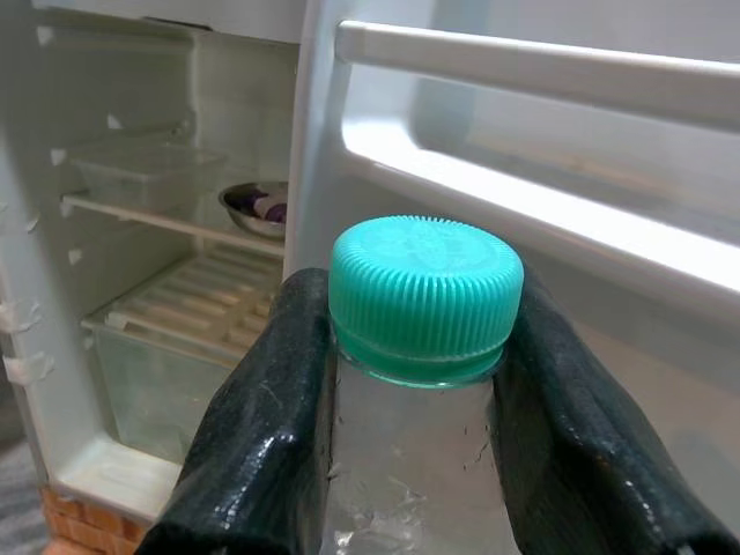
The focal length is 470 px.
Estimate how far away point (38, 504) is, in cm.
88.8
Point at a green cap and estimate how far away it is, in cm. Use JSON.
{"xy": [424, 289], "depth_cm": 6.3}
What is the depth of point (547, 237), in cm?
15.2
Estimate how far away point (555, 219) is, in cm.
15.5
